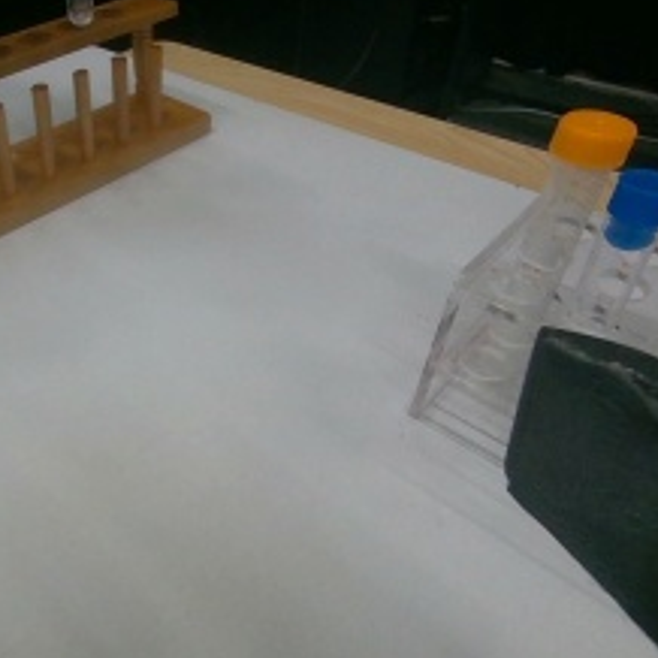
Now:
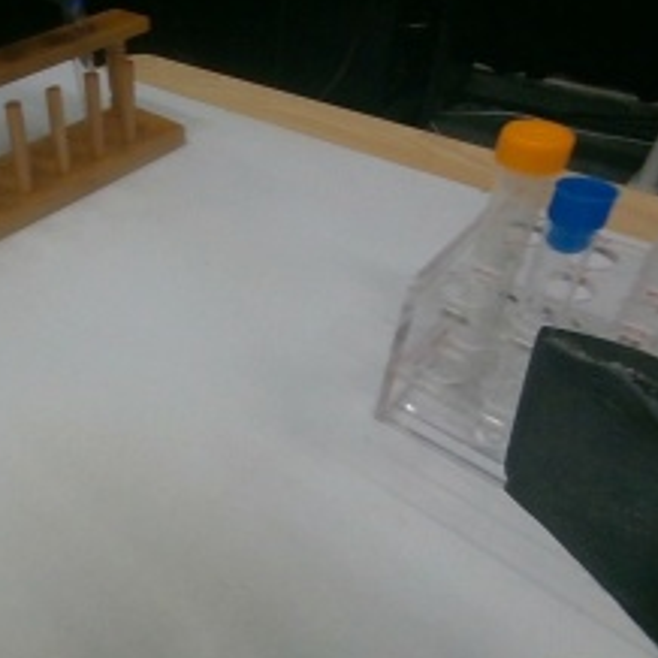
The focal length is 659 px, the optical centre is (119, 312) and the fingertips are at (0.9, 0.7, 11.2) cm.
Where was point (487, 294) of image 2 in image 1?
[535, 291]
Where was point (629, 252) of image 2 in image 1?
out of view
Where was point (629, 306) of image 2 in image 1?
out of view
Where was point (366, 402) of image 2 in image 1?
[401, 400]
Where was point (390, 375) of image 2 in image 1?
[428, 372]
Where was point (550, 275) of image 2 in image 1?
[603, 272]
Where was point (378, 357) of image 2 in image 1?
[416, 354]
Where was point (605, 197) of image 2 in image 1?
out of view
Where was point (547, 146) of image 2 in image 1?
[608, 138]
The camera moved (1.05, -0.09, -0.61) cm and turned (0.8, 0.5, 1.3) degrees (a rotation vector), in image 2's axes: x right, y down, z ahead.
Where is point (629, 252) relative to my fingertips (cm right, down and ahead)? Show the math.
In image 1: out of view, so can't triangulate
Depth ≈ 24.2 cm
Right of the camera ≈ 19.0 cm
Down from the camera ≈ -2.3 cm
From the fingertips = (right, down, depth) − fingertips = (19.0, -2.3, 24.2) − (0.9, 0.7, 11.2) = (18.1, -3.0, 13.0) cm
Would the fingertips close on that exact spot? no
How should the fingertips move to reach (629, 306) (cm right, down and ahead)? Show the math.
In image 1: out of view, so can't triangulate
Depth ≈ 21.9 cm
Right of the camera ≈ 17.2 cm
Down from the camera ≈ -0.2 cm
From the fingertips = (right, down, depth) − fingertips = (17.2, -0.2, 21.9) − (0.9, 0.7, 11.2) = (16.3, -0.9, 10.7) cm
Would the fingertips close on that exact spot? no
